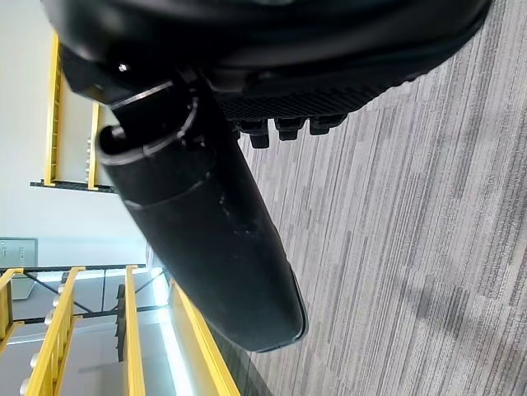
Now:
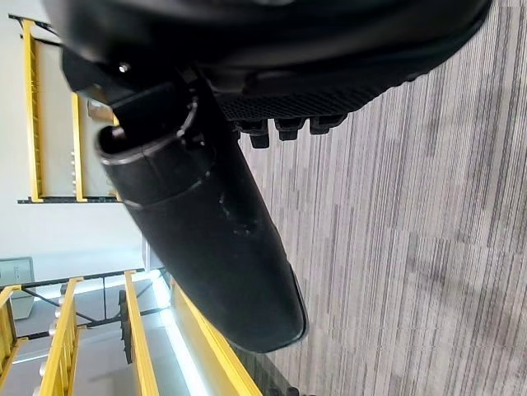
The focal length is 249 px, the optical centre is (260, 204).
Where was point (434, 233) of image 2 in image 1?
[453, 280]
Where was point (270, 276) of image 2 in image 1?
on the gripper
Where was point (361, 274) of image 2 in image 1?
[369, 308]
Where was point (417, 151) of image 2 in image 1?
[444, 191]
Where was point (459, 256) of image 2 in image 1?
[477, 309]
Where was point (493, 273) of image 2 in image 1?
[513, 334]
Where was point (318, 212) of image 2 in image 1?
[329, 236]
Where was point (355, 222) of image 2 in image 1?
[367, 253]
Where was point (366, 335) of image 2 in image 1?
[367, 373]
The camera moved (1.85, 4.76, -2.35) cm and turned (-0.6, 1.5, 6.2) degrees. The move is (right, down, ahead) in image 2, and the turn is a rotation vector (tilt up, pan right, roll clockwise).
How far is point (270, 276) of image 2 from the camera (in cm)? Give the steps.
In image 1: it moves with the camera, so can't triangulate
Depth by eye ≈ 7.7 cm
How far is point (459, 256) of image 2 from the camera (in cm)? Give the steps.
In image 1: (477, 309)
Lens distortion: small
With the camera's turn undone = (477, 309) rotated by (0.6, -1.5, -6.2) degrees = (475, 281)
Disparity in y = 281 − 256 = 25 px
Pixels from centre = 281 − 204 = 77 px
Depth = (focal length × move down − pixels from centre × move ahead) / disparity = (249 × 4.76 − 77 × (-2.35)) / 25 = (1185.24 − (-180.95)) / 25 = 1366.19 / 25 = 54.6 cm
